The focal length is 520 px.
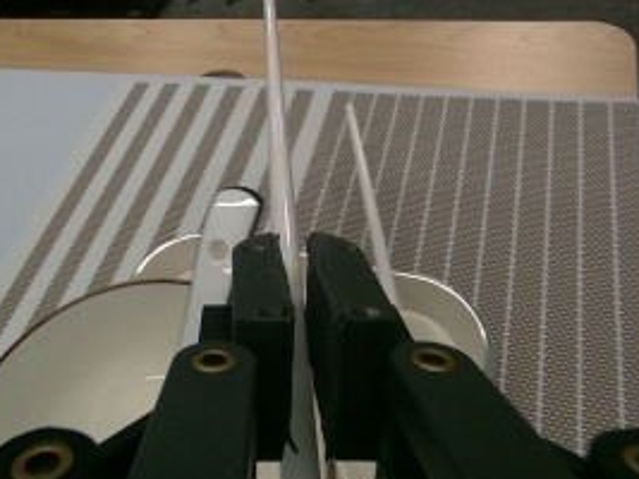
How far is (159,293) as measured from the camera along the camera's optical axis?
16.4 centimetres

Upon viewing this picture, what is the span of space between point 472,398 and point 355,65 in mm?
316

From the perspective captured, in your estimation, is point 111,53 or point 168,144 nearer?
point 168,144

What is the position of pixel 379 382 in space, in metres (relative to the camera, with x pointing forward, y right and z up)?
(0.078, 0.009, -0.021)

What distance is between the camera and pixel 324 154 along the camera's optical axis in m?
0.281

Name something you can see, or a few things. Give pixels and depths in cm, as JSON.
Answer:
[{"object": "striped mat", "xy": [510, 199], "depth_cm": 25.2}, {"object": "square plate", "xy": [451, 305], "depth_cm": 20.9}]

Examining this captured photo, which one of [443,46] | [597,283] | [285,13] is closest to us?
[597,283]

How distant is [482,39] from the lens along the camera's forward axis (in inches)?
13.80

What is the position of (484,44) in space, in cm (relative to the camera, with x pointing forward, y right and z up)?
(34.8, 10.3, 12.4)

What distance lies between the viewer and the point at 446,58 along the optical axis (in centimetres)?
34.5

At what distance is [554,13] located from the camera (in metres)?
1.370

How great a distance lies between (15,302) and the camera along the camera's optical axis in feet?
0.813

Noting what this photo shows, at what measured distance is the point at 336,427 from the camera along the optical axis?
0.079 meters

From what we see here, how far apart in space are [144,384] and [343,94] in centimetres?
20.3

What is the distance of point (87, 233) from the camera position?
0.268m

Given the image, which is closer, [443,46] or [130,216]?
[130,216]

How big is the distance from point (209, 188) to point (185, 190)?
0.014 meters

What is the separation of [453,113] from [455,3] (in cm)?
130.6
